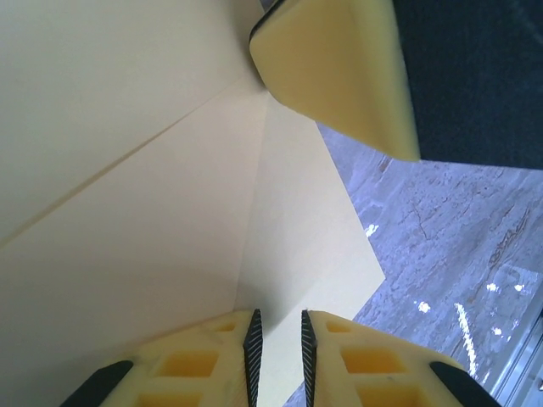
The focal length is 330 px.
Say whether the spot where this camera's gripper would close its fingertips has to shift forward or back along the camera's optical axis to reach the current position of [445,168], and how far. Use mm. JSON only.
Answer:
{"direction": "forward", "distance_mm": 45}

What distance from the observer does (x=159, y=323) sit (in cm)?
7.8

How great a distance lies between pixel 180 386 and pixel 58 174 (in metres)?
0.044

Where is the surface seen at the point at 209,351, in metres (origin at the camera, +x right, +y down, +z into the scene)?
(-0.014, 0.030, 0.068)

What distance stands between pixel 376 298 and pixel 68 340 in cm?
10.0

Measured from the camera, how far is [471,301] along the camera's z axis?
0.178 m

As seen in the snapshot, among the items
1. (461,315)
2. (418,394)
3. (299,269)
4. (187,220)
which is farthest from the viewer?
(461,315)

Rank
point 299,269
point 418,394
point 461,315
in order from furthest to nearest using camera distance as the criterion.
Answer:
point 461,315 → point 299,269 → point 418,394

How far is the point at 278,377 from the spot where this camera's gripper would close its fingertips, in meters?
0.023

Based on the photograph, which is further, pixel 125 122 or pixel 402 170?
pixel 402 170

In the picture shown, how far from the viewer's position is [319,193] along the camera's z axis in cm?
9.9

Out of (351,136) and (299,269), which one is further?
(299,269)

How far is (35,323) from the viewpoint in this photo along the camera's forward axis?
6.3cm

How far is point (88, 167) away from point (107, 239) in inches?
0.59

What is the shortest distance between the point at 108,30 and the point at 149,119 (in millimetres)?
17

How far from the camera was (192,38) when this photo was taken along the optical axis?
7.0 centimetres

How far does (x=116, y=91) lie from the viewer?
0.063 m

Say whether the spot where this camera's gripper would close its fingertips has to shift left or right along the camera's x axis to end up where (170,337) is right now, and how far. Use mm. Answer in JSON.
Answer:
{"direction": "left", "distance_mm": 24}

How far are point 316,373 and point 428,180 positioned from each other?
96 mm

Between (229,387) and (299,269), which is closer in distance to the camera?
(229,387)

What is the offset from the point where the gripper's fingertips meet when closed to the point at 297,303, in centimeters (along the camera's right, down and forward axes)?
(0.5, -0.4, 0.9)

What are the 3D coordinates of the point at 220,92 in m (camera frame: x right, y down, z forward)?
(-0.013, -0.025, 0.076)

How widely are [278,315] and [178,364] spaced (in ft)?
0.124

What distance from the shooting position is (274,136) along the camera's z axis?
0.086 m

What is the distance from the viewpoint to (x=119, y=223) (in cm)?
6.8

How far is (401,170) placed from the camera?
4.73 inches

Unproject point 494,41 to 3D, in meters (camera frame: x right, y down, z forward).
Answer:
(0.028, -0.020, 0.042)
